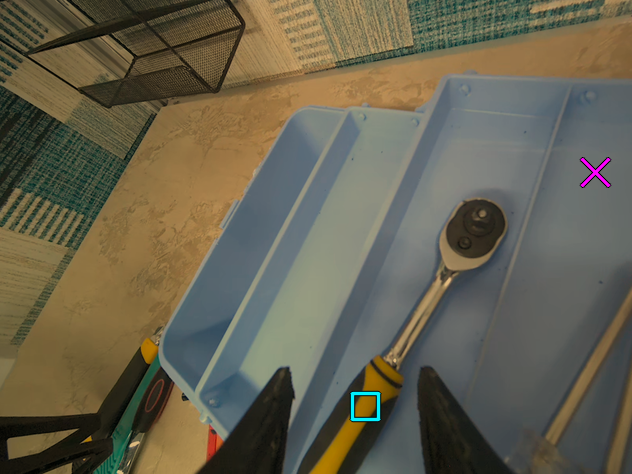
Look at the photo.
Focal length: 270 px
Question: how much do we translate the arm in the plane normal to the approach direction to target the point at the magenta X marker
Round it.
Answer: 0.11 m to the right, 0.06 m up

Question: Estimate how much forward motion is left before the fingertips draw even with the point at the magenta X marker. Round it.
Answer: 0.06 m

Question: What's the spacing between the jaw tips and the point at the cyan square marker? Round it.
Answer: 0.02 m

